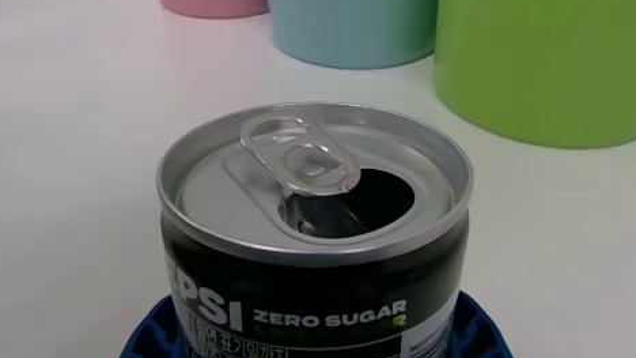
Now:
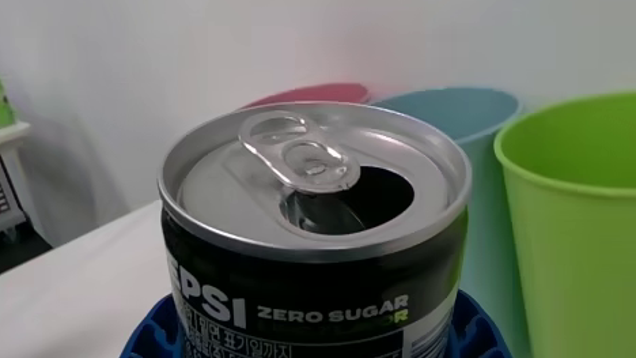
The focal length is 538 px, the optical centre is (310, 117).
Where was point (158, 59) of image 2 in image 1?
out of view
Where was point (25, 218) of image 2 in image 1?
out of view
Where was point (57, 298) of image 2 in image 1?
out of view
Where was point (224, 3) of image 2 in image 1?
out of view
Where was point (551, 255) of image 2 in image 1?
out of view
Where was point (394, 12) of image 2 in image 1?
out of view
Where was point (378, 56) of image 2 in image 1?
out of view
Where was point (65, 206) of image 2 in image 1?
out of view
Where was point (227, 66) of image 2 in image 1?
out of view
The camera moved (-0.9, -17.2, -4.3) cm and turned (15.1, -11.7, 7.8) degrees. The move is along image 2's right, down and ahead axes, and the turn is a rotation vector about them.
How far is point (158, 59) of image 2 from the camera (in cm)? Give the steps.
Same point in image 1: out of view, so can't triangulate
Depth by eye ≈ 101.0 cm
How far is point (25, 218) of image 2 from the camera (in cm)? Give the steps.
Same point in image 1: out of view, so can't triangulate
Depth by eye ≈ 214.0 cm
